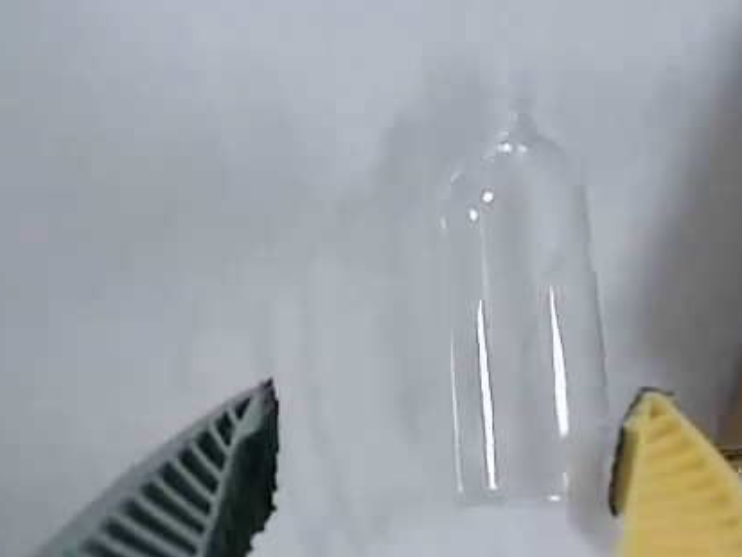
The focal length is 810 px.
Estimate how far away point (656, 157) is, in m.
0.239
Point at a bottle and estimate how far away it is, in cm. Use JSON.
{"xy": [521, 299], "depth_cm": 23.0}
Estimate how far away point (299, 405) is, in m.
0.223
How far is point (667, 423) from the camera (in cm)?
11.5
